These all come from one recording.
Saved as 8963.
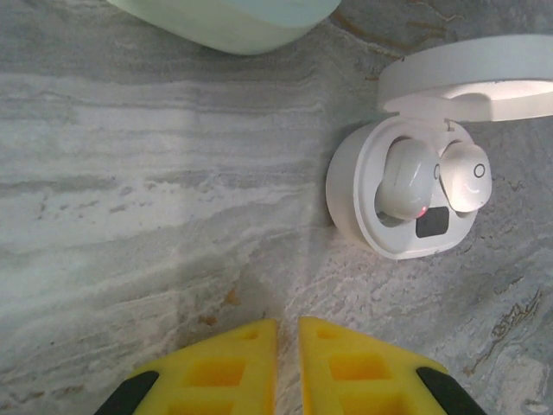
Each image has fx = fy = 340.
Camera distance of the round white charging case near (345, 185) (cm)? 9.0
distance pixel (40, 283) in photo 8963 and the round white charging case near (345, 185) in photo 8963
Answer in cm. 7.2
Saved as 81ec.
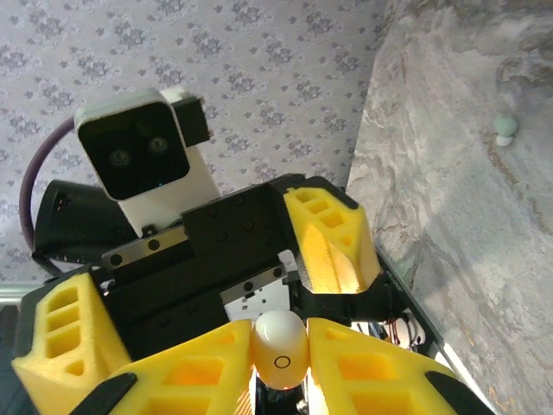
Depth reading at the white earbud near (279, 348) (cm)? 8.1
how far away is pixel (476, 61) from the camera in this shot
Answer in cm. 34.4
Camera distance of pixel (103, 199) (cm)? 22.9
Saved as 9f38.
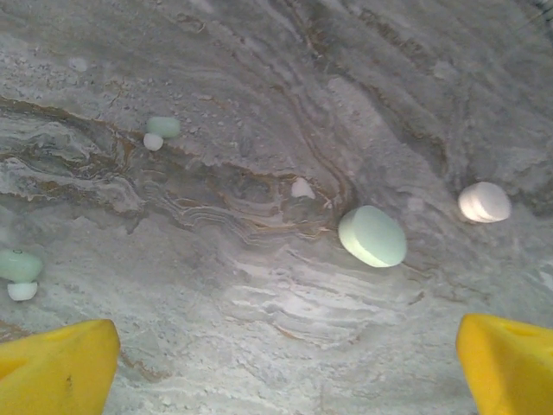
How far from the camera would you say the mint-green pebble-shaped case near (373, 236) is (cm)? 26.8
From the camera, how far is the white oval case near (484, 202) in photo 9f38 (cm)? 35.2
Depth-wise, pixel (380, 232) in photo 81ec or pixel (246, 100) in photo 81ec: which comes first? pixel (380, 232) in photo 81ec
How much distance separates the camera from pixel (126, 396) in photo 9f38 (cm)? 18.8
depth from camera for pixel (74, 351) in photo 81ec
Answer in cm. 11.1
